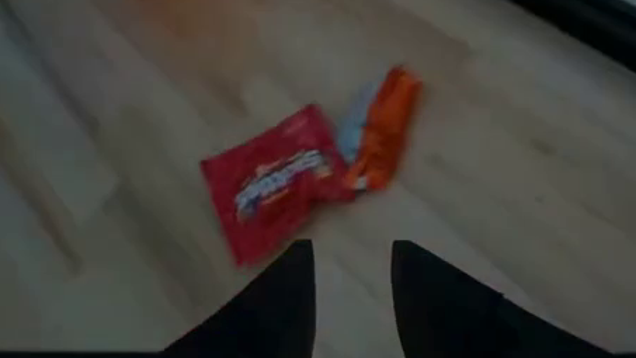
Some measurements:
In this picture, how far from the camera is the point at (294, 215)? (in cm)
25.7 centimeters
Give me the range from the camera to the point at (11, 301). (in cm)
30.0 centimeters
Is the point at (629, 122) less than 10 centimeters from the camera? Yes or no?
no
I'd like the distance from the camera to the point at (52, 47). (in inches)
14.4 inches
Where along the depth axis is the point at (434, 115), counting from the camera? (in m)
0.269 meters
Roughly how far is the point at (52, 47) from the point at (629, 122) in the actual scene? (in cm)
40.8 centimeters
